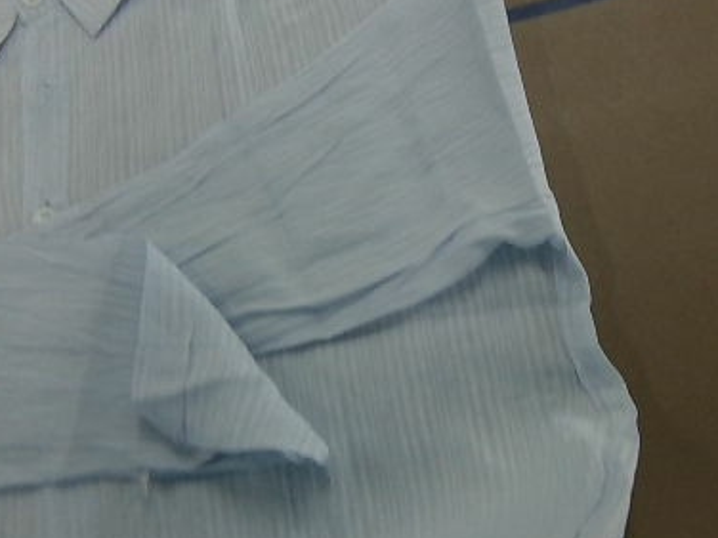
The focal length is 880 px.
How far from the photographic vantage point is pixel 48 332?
473mm

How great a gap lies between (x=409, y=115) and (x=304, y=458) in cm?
18.6

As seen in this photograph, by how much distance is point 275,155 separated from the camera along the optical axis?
480mm

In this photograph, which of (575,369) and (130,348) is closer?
(575,369)

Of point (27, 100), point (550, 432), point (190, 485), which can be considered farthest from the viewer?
point (27, 100)

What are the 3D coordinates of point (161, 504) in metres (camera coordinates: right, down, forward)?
(-0.092, 0.110, 0.430)

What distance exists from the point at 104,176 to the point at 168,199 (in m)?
0.042

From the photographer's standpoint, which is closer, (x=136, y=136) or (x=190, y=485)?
(x=190, y=485)

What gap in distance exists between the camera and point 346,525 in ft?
1.353

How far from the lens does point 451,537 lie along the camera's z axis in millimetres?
399

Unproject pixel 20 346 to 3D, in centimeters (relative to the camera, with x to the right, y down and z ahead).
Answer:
(-17.3, 3.9, 47.4)

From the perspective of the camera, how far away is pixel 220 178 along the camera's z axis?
1.579 feet

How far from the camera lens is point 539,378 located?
41.4cm

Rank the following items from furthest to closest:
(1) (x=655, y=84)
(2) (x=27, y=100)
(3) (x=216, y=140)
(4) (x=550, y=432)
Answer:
1. (2) (x=27, y=100)
2. (3) (x=216, y=140)
3. (1) (x=655, y=84)
4. (4) (x=550, y=432)

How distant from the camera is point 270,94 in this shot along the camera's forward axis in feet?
1.628

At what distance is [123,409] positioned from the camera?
448mm

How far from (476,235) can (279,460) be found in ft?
0.471

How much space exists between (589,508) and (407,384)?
0.100 meters

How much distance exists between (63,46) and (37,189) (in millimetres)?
95

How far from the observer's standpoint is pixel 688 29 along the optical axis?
466mm

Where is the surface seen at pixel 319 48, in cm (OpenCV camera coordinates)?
(-2.2, -12.7, 50.5)

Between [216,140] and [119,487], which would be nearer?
[119,487]

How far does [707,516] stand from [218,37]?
36.8 centimetres
